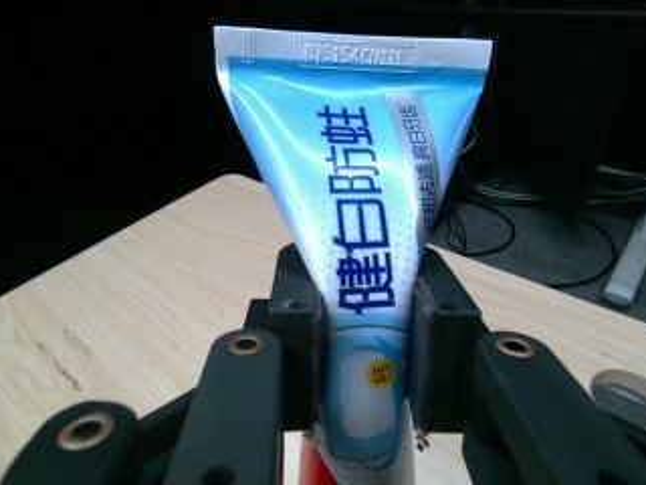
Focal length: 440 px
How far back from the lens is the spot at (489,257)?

147.8 centimetres

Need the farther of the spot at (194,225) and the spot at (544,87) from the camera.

the spot at (544,87)

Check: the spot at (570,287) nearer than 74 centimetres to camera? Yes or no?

no

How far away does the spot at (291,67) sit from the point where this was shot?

9.2 centimetres

